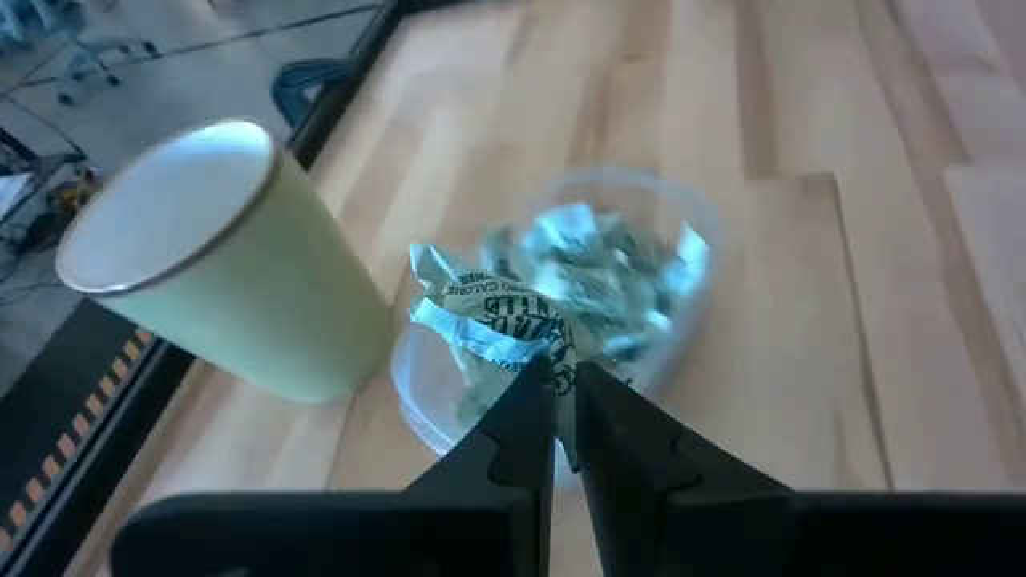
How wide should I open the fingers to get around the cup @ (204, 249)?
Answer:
approx. 8.8 centimeters
